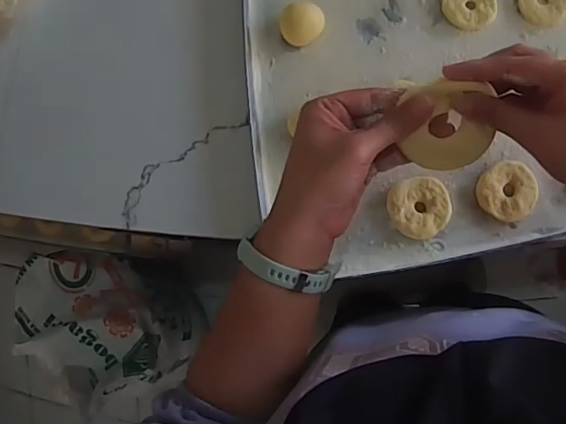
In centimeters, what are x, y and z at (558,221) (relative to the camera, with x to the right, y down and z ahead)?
(26.5, 1.7, 45.6)

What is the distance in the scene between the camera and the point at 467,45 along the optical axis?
1.596 feet

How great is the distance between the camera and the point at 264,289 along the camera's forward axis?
34.5 centimetres

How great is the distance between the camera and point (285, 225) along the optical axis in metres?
0.330

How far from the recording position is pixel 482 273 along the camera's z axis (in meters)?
1.218

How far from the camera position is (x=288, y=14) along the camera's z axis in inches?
19.76

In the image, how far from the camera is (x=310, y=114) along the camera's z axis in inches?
13.28

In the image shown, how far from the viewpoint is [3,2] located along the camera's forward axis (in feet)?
1.853

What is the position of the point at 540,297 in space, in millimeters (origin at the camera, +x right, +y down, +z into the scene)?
(646, 243, 1217)

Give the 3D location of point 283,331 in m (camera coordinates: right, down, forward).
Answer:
(-0.002, 0.081, 0.347)

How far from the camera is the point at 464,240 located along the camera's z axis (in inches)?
18.71

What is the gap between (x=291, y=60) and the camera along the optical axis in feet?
1.726
